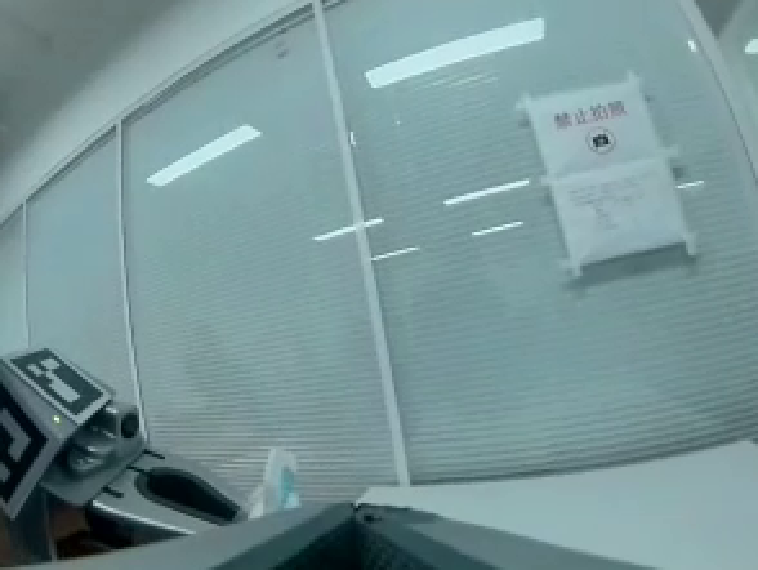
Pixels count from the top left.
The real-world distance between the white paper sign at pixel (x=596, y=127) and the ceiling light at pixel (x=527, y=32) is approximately 0.361 m.
